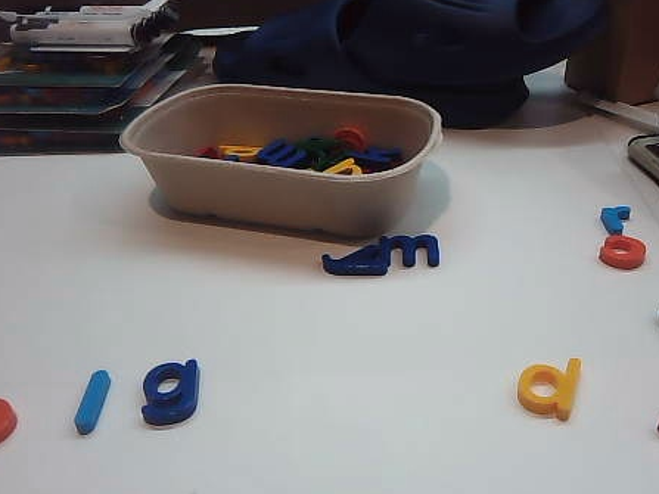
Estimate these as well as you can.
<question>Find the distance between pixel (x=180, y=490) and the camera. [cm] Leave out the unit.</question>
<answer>25.3</answer>
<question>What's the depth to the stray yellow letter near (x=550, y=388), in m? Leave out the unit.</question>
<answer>0.279</answer>
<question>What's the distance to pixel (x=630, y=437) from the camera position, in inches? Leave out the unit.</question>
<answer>10.1</answer>
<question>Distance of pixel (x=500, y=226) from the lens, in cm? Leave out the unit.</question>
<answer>38.8</answer>
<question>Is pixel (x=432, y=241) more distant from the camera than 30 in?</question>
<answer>No.</answer>
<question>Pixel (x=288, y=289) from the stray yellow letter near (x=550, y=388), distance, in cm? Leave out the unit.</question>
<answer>14.2</answer>
